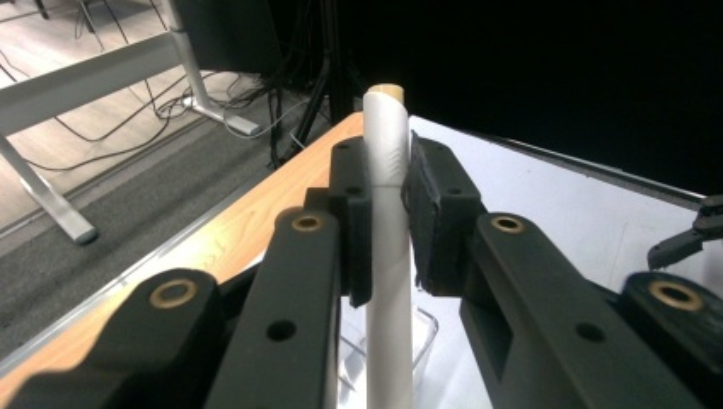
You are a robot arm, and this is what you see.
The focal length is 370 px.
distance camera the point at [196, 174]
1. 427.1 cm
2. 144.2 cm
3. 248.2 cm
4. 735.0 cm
2
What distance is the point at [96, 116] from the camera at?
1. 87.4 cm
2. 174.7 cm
2
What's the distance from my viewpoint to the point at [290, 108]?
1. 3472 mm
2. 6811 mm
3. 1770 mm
3
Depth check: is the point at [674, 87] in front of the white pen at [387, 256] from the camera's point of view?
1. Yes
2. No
2
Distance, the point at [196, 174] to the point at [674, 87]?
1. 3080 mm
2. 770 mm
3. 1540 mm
3
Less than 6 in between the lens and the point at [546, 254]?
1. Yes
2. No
1
